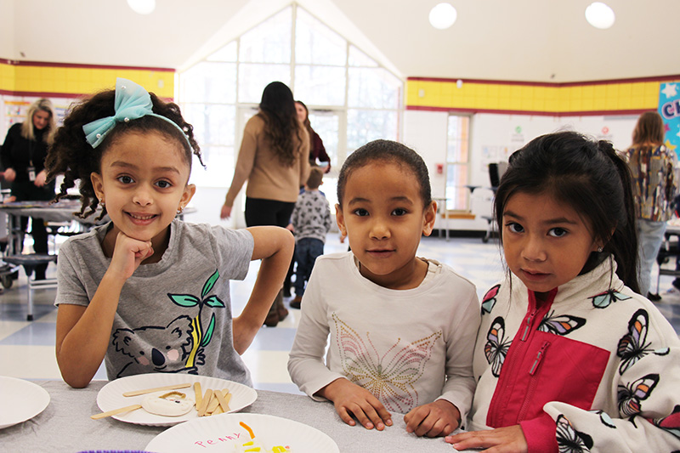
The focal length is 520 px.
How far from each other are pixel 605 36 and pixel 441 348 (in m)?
8.54

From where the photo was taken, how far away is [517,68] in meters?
8.90

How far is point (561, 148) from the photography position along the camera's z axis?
0.90 metres

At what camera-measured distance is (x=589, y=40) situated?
8.20 m

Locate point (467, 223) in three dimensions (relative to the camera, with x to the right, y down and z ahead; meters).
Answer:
(2.30, -0.05, 9.37)

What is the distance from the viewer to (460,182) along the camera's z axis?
9.45 m

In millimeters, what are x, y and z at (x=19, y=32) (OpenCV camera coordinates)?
(-4971, -3003, 8078)

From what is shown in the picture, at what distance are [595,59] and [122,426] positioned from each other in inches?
370

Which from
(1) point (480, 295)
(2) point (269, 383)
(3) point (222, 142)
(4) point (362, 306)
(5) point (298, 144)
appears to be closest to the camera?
(4) point (362, 306)

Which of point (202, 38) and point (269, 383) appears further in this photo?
point (202, 38)

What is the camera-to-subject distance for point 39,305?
382 centimetres

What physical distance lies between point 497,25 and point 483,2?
0.51m

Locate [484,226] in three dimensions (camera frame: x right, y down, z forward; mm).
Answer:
(2604, 0, 9367)

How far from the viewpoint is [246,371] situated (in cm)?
135

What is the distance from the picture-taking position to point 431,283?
1.07 metres

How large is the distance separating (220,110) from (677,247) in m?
7.27

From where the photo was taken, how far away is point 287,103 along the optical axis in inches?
122

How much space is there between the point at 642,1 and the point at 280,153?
21.9ft

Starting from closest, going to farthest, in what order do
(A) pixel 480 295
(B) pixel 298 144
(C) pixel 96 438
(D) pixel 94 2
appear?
1. (C) pixel 96 438
2. (B) pixel 298 144
3. (A) pixel 480 295
4. (D) pixel 94 2

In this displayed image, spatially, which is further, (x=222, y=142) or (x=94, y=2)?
(x=222, y=142)

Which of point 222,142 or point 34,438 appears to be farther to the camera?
point 222,142

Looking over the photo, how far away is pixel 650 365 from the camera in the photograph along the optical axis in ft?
2.49

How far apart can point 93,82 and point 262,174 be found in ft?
21.9
